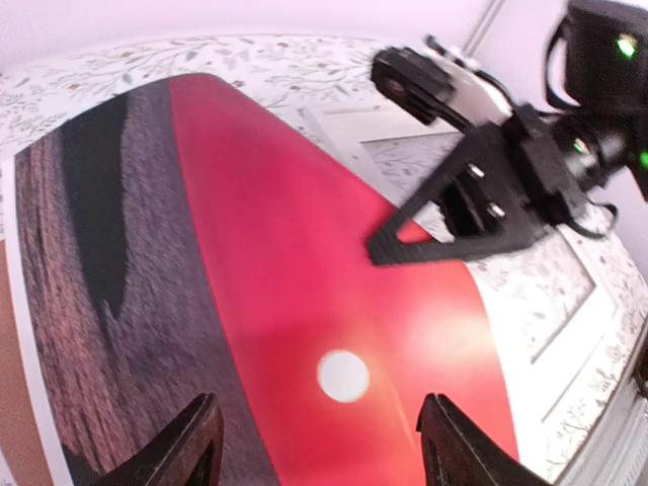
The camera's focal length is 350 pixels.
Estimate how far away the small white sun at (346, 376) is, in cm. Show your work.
True span ≈ 2.5 cm
Opposite edges: (317, 376), (369, 376)
Span in pixels = 369 − 317 = 52 px
Depth = focal length × true span / span in pixels = 350 × 2.5 / 52 = 16.8 cm
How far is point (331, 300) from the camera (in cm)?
16.3
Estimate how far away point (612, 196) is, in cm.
53.1
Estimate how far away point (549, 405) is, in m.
0.272
